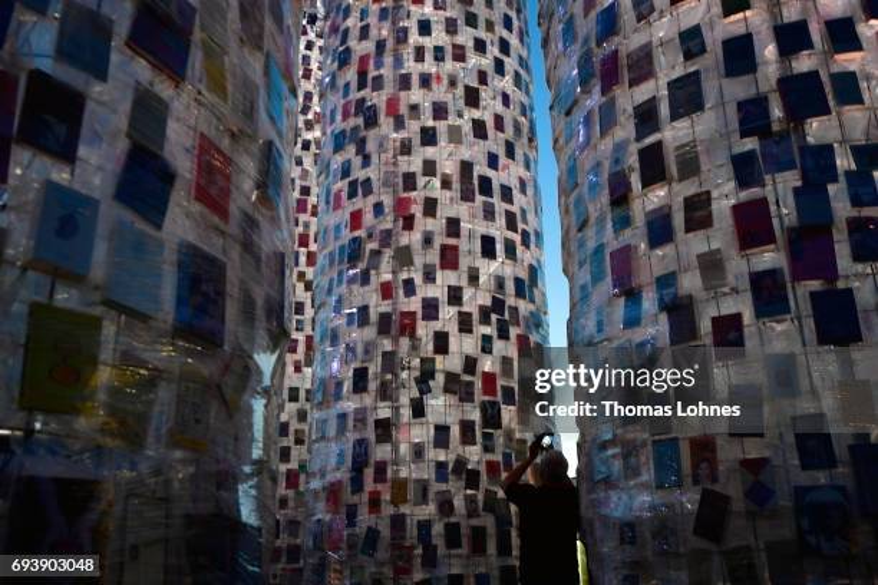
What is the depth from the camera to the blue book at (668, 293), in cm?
657.0
